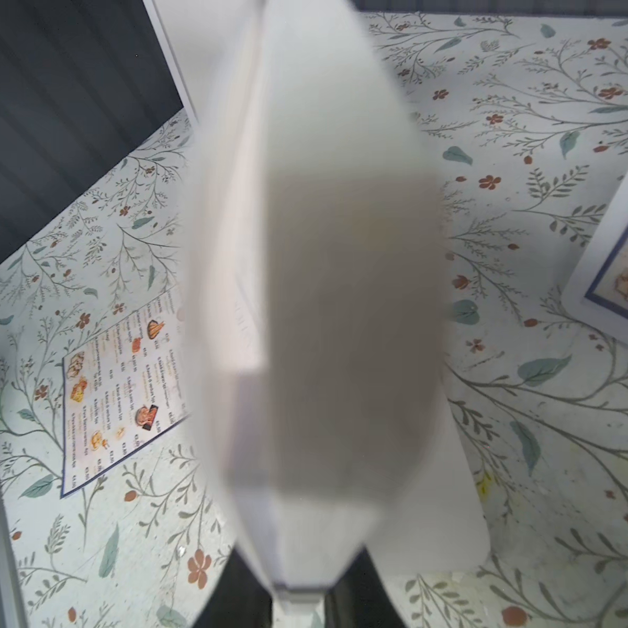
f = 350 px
Is the menu located at [125, 402] within a radius of 440 millimetres around the gripper fingertips? Answer yes or no. Answer: yes
